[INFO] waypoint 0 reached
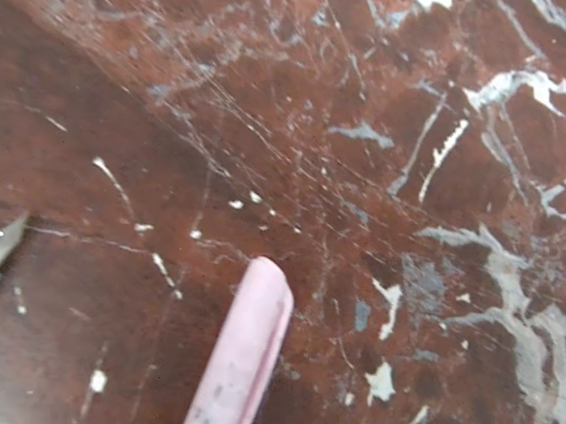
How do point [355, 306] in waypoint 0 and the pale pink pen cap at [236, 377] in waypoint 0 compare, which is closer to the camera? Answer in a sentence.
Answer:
For point [355, 306] in waypoint 0 versus the pale pink pen cap at [236, 377] in waypoint 0, closer to the camera is the pale pink pen cap at [236, 377] in waypoint 0.
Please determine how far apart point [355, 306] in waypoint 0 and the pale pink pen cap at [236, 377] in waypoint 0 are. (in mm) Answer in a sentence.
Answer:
The 3D distance between point [355, 306] in waypoint 0 and the pale pink pen cap at [236, 377] in waypoint 0 comes to 44 millimeters.
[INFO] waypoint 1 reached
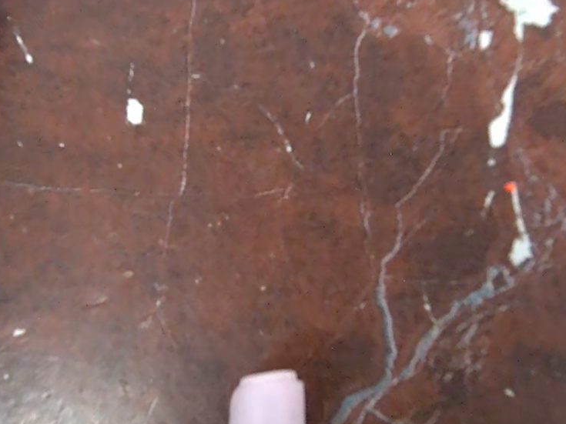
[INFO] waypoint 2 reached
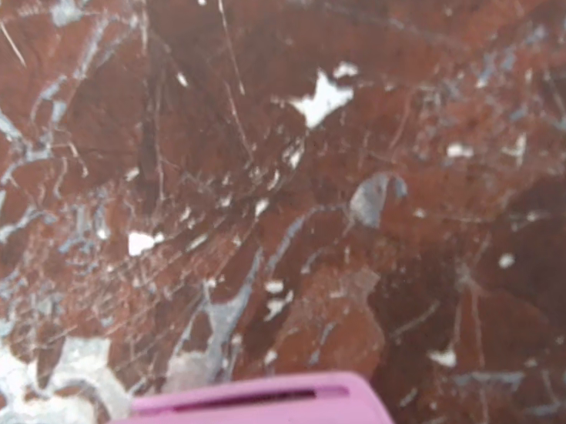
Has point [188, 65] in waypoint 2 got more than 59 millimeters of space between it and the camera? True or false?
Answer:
true
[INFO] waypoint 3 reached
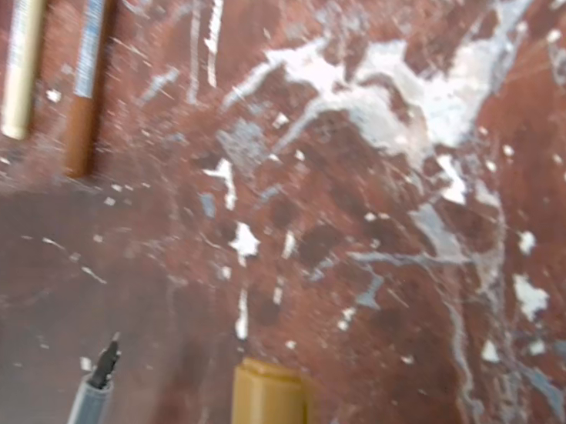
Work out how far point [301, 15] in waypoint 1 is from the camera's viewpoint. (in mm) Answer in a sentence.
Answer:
The distance from the camera to point [301, 15] in waypoint 1 comes out to 109 millimeters.
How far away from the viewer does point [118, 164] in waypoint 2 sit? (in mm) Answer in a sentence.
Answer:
The distance from the camera to point [118, 164] in waypoint 2 comes out to 120 millimeters.
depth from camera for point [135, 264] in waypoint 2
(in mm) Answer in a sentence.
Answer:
Looking through the camera, point [135, 264] in waypoint 2 is about 117 millimeters away.
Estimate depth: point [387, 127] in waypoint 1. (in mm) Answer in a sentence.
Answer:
From the lens, point [387, 127] in waypoint 1 is about 106 millimeters away.
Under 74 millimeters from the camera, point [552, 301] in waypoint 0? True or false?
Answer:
false
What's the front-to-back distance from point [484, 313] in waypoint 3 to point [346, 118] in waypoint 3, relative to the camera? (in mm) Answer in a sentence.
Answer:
Relative to point [484, 313] in waypoint 3, point [346, 118] in waypoint 3 is further back by 26 millimeters.
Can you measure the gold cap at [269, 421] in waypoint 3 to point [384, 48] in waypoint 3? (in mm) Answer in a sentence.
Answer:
A string stretched from the gold cap at [269, 421] in waypoint 3 to point [384, 48] in waypoint 3 would measure 106 millimeters.
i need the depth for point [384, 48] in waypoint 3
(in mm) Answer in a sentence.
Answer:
Point [384, 48] in waypoint 3 appears at a camera distance of 153 millimeters.
